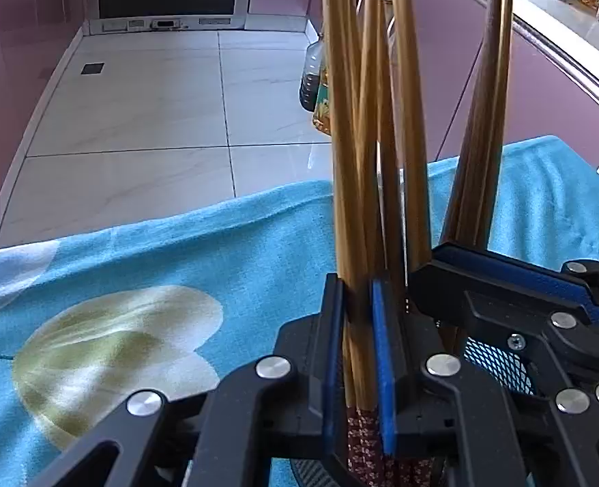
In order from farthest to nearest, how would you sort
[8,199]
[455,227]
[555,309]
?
[8,199], [455,227], [555,309]

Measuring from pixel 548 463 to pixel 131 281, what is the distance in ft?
0.794

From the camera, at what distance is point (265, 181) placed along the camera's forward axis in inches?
55.96

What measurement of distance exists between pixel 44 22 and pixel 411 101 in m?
1.830

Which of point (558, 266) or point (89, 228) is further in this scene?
point (89, 228)

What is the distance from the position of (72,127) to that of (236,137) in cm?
67.6

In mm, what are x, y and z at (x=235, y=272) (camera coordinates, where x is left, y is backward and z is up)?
(42, -269, -19)

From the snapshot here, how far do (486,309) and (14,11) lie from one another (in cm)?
157.1

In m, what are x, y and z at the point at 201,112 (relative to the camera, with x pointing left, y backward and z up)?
(0.405, -1.609, 0.514)

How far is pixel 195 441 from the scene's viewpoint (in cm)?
7.5

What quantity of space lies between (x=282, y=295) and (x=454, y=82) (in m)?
0.905

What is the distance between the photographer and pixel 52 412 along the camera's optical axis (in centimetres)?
19.2

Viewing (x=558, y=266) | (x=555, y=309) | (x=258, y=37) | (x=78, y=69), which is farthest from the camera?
(x=258, y=37)

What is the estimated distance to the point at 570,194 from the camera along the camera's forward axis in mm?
371

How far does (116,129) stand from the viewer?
4.842 ft

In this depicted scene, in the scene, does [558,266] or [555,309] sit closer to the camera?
[555,309]

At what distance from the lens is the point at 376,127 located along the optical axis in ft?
0.406

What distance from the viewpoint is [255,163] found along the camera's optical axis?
4.817ft

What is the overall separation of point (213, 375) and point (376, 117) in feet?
0.559

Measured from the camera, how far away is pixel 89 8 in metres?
1.798

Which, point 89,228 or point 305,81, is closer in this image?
point 89,228

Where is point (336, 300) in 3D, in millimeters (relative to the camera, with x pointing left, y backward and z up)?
(-10, -112, -15)

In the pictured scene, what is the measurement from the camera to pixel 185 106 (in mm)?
1620
